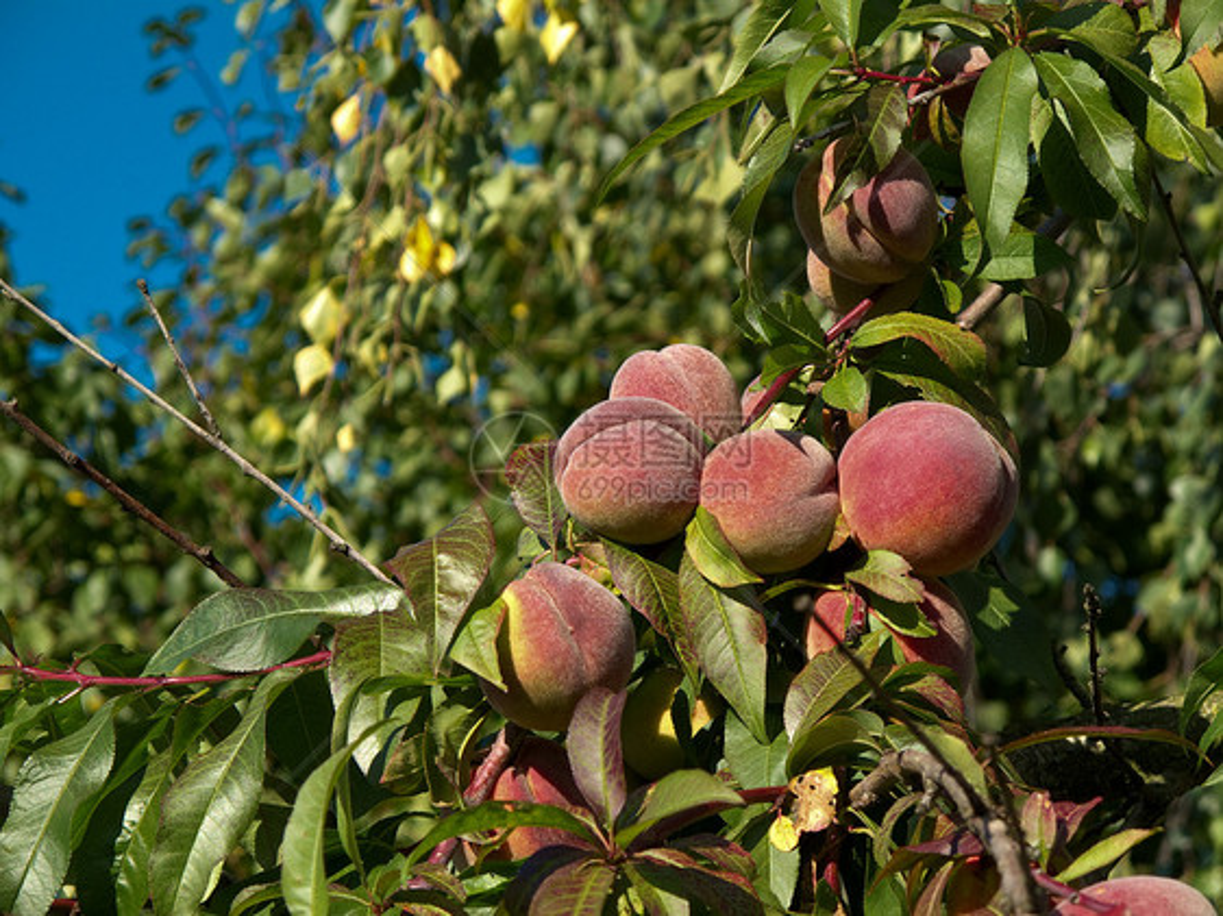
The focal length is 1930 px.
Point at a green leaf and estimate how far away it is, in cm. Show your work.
Location: (262, 625)
Opposite edges: (144, 666), (399, 590)
Size in pixels = √((399 - 144)² + (666 - 590)²) = 266 px
Physical size ≈ 9.8 cm
Distance = focal length × physical size / size in pixels = 1930 × 9.8 / 266 = 71.1 cm
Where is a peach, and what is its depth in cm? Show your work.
Location: (928, 486)
Opposite edges: (847, 442), (1004, 529)
Size in pixels = √((1004 - 847)² + (529 - 442)²) = 179 px
Physical size ≈ 6.6 cm
Distance = focal length × physical size / size in pixels = 1930 × 6.6 / 179 = 71.2 cm
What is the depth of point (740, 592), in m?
0.699
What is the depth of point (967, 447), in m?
0.716
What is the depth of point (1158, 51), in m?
0.763
